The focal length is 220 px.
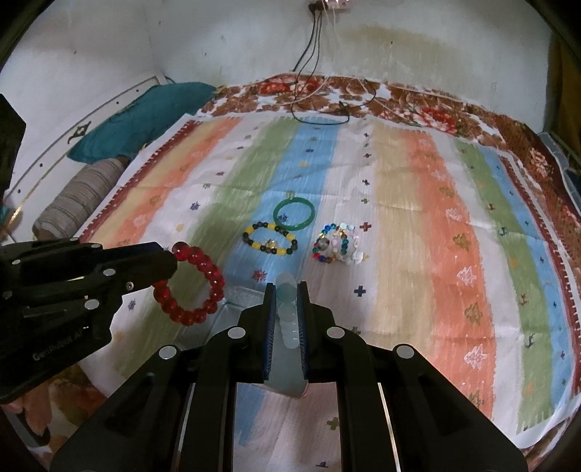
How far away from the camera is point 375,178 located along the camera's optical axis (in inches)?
16.75

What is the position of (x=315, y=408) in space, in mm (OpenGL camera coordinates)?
(28, -186, -189)

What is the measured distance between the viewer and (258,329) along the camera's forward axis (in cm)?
8.3

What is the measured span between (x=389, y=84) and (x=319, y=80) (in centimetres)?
30.2

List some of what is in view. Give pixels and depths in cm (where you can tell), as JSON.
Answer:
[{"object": "striped bedspread", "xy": [418, 203], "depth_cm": 37.2}, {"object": "teal pillow", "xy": [142, 116], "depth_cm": 63.6}, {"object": "black-and-yellow bead bracelet", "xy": [269, 243]}, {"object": "green bangle", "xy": [294, 214]}]

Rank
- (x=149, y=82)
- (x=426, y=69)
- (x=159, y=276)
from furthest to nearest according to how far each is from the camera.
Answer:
(x=149, y=82) > (x=426, y=69) > (x=159, y=276)

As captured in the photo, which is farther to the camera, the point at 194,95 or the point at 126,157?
the point at 194,95

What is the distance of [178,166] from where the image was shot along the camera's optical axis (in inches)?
21.54

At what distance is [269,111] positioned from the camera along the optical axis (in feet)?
2.353

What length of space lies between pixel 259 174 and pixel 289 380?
0.399m

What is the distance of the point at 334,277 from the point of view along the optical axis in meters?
0.301

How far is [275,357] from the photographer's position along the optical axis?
23.3cm

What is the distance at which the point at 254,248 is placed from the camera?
0.348 m

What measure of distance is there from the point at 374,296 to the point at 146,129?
0.882 m

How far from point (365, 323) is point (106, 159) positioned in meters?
0.874

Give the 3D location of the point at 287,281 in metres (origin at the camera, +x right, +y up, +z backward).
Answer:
(-0.002, -0.027, -0.134)

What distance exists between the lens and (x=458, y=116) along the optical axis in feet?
1.918

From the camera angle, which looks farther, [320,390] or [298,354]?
[298,354]
